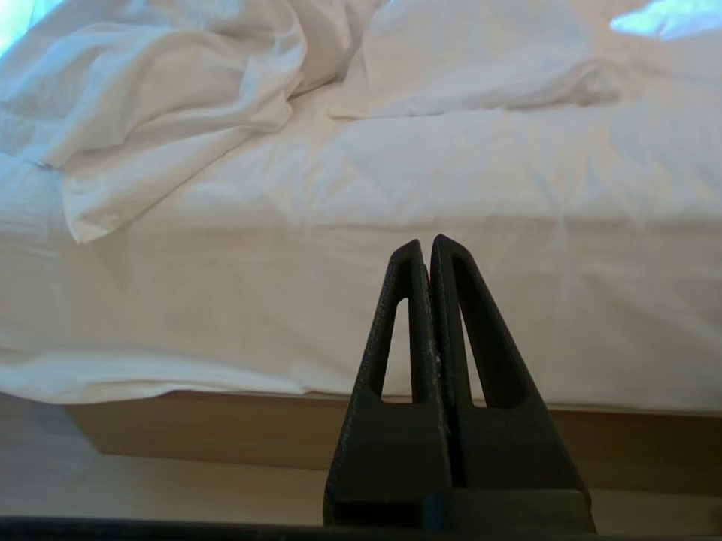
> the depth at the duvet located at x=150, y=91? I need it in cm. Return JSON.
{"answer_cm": 53.8}
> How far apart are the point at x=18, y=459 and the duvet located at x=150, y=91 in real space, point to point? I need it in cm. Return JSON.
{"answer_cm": 81.3}
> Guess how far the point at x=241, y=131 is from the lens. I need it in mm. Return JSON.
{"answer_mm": 535}
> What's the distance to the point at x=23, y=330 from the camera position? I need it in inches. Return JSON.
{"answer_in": 25.9}
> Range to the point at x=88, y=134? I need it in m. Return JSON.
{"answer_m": 0.516}
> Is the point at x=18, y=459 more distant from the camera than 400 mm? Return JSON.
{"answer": true}
